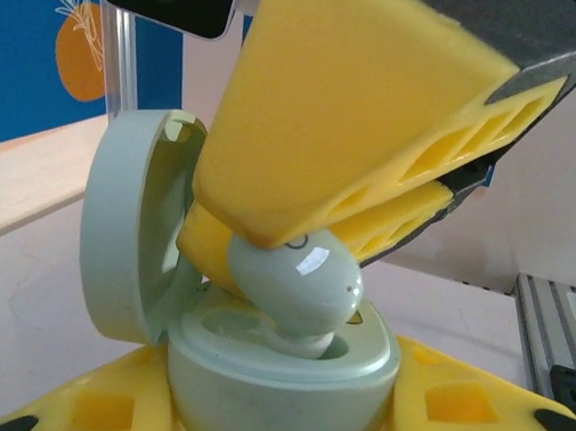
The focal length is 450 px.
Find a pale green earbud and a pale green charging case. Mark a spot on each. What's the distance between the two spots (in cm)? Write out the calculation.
Pale green earbud: at (300, 285), depth ≈ 6.0 cm
Pale green charging case: at (277, 406), depth ≈ 6.6 cm
Gap across the image ≈ 1.9 cm
Depth gap = 6.6 − 6.0 = 0.6 cm
Total distance = √(gap across the image² + depth gap²) = √(1.9² + 0.6²) = 2.0 cm
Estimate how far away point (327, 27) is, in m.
0.053
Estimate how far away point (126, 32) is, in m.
0.785
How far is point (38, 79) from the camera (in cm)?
67.6
